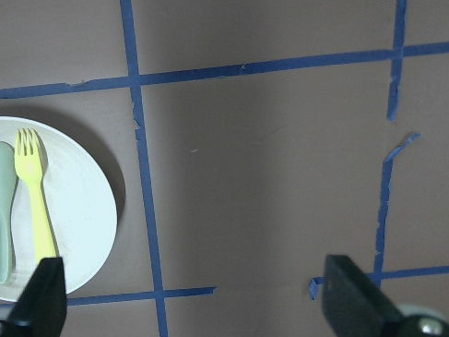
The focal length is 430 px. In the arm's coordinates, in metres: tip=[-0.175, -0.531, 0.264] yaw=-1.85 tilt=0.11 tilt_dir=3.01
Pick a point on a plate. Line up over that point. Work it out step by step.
Plate: at (82, 210)
Spot straight below the gripper: (175, 116)
Error right in the image ≈ -0.096 m
Error up in the image ≈ -0.095 m
Image right, in the arm's axes = (cos(yaw), sin(yaw)) = (cos(-1.85), sin(-1.85)) = (-0.276, -0.961)
Image up, in the arm's axes = (-sin(yaw), cos(yaw)) = (0.961, -0.276)
Move = error right * image right + error up * image up = -0.096 * (-0.276, -0.961) + (-0.095) * (0.961, -0.276) = (-0.065, 0.118) m
Target = tip + move = (-0.175, -0.531) + (-0.065, 0.118) = (-0.240, -0.413) m
Length of the move = sqrt((-0.065)^2 + 0.118^2) = 0.135 m
Lined up already (within 0.02 m)? 0.135 >= 0.02, so no
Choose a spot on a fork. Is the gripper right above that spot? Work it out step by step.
Fork: at (37, 201)
Spot straight below the gripper: (175, 116)
Error right in the image ≈ -0.137 m
Error up in the image ≈ -0.080 m
Image right, in the arm's axes = (cos(yaw), sin(yaw)) = (cos(-1.85), sin(-1.85)) = (-0.276, -0.961)
Image up, in the arm's axes = (-sin(yaw), cos(yaw)) = (0.961, -0.276)
Move = error right * image right + error up * image up = -0.137 * (-0.276, -0.961) + (-0.080) * (0.961, -0.276) = (-0.039, 0.154) m
Target = tip + move = (-0.175, -0.531) + (-0.039, 0.154) = (-0.214, -0.377) m
Length of the move = sqrt((-0.039)^2 + 0.154^2) = 0.159 m
Lined up (within 0.02 m)? 0.159 >= 0.02, so no
